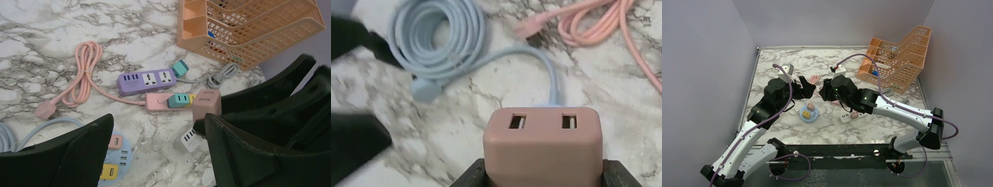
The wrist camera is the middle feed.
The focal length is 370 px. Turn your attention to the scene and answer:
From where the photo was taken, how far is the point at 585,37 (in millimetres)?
407

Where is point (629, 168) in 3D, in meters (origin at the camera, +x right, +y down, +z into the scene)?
(0.135, 0.076, 0.357)

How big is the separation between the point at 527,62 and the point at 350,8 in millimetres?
352

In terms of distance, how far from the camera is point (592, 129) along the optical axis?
119 millimetres

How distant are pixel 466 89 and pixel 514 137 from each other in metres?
0.360

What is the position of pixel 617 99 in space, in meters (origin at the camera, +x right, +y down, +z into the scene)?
(0.128, 0.006, 0.380)

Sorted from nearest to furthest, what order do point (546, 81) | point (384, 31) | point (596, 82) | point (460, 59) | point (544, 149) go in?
point (544, 149) < point (596, 82) < point (546, 81) < point (460, 59) < point (384, 31)

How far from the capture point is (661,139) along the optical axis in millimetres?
348

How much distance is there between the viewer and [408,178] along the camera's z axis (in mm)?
492

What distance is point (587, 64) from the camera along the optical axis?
1.333 feet

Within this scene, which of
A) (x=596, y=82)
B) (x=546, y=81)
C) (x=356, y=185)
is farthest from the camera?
(x=356, y=185)

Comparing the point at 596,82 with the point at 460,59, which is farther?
the point at 460,59

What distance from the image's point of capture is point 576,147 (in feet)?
0.379

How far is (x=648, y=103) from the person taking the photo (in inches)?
14.29

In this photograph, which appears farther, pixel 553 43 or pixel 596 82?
pixel 553 43

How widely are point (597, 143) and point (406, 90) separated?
17.19 inches

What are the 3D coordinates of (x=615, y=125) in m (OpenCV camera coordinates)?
(0.124, 0.033, 0.375)

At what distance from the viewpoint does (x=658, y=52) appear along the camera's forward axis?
0.370 m

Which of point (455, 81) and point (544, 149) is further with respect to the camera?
point (455, 81)

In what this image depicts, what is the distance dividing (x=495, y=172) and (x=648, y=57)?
303 millimetres

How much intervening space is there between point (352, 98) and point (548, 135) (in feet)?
1.646

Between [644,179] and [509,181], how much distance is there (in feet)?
0.887

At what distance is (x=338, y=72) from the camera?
23.55 inches
